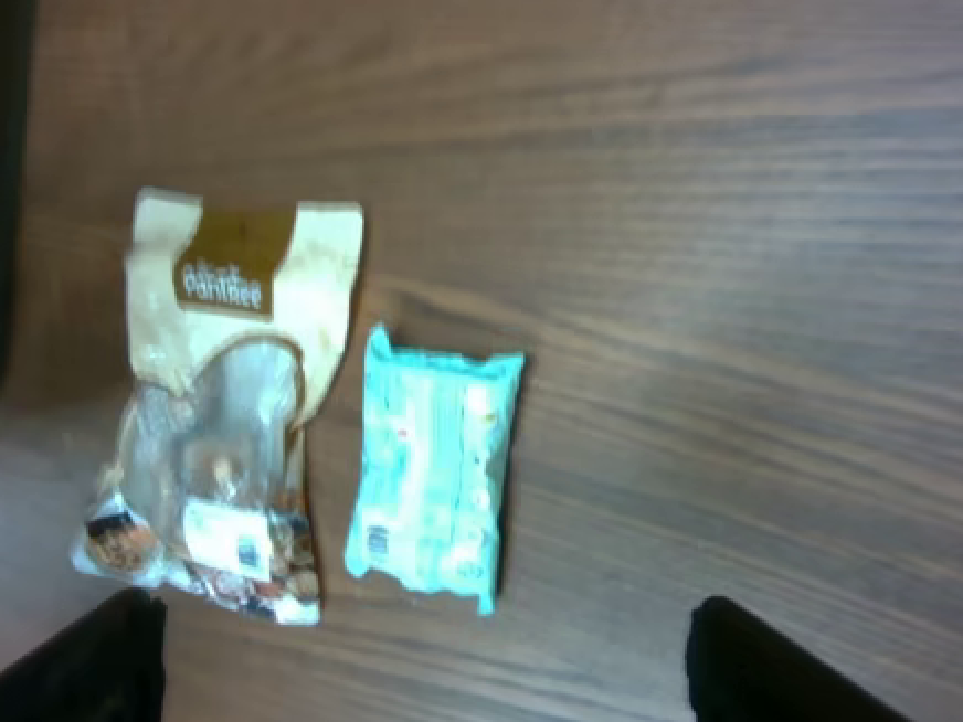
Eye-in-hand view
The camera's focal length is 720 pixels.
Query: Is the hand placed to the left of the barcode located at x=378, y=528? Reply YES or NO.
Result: NO.
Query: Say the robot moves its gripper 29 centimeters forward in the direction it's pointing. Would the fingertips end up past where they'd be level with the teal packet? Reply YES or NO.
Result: YES.
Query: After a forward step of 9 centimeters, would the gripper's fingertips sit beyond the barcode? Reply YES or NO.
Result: NO.
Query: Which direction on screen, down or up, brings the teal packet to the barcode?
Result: Down.
